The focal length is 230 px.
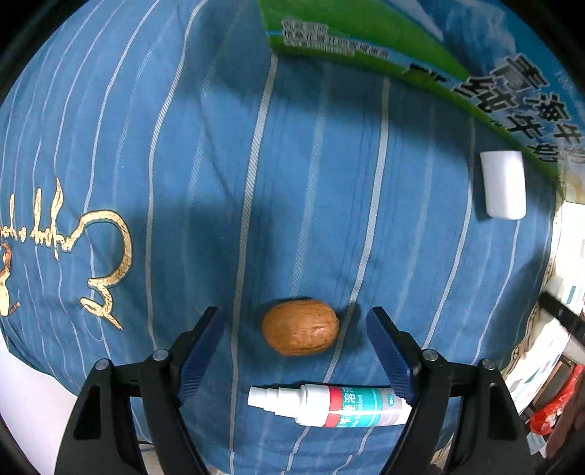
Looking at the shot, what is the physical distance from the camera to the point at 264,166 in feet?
0.352

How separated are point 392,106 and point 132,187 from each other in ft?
0.528

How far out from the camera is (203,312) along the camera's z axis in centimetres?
12.6

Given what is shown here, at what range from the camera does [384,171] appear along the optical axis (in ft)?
0.349

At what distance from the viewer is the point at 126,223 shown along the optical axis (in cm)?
11.5

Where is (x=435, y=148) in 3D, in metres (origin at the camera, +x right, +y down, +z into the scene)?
(0.081, -0.056, 0.101)

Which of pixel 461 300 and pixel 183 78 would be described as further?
pixel 461 300

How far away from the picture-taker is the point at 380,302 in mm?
122

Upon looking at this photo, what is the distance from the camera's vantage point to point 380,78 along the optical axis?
0.094 m

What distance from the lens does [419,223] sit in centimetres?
11.2

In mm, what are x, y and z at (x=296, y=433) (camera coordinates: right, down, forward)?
(2, 174, 153)

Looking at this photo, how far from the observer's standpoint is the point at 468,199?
0.350 feet

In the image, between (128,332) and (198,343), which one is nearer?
(198,343)

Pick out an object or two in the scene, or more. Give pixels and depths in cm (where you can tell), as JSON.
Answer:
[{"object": "blue striped cloth", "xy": [183, 146], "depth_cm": 10.5}, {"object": "brown walnut", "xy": [301, 327], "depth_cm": 10.9}, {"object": "small white cylinder", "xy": [504, 185]}, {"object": "white spray bottle", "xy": [329, 404], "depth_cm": 11.9}, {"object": "cardboard box", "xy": [421, 48]}]

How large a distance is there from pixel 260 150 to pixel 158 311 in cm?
12.2

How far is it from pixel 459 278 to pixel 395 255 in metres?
0.055

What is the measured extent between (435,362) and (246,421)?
0.565 ft

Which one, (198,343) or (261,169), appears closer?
(198,343)
